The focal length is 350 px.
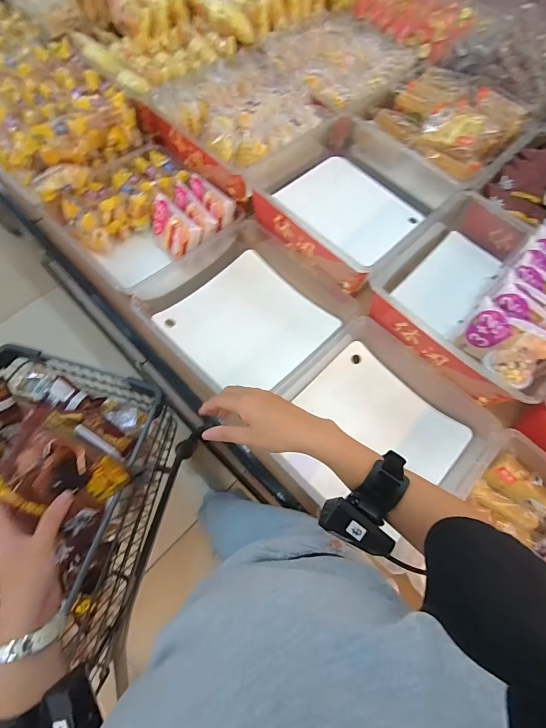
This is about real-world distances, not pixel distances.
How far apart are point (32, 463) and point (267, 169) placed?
25.34 inches

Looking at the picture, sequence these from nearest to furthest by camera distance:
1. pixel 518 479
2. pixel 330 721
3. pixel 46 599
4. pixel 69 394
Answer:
pixel 330 721
pixel 46 599
pixel 518 479
pixel 69 394

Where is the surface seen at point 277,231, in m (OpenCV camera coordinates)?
(0.009, -0.251, 0.670)

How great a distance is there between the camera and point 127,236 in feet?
2.496

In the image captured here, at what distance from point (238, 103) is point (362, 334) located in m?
0.538

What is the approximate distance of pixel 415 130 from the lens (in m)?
0.737

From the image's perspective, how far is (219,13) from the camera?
0.767m

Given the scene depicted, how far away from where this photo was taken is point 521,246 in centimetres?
59.3

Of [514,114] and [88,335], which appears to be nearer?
[514,114]

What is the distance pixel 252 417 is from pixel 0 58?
954 mm

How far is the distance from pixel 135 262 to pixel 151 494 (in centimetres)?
52.4

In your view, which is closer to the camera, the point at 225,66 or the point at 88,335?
the point at 225,66

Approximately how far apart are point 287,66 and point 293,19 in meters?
0.216

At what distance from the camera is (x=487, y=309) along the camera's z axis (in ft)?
1.740

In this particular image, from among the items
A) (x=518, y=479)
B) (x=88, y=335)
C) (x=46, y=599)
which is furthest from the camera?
(x=88, y=335)

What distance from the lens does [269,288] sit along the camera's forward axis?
76.9 centimetres

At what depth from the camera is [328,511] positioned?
1.113ft

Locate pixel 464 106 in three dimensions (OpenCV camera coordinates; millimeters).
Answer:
(395, -530, 729)

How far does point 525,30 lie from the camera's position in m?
0.777

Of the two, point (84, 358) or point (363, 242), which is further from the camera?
point (84, 358)

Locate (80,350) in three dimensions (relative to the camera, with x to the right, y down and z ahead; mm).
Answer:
(-896, -63, 1647)

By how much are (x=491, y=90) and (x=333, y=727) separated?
1.058 meters

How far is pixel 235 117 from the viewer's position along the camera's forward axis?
0.722 m
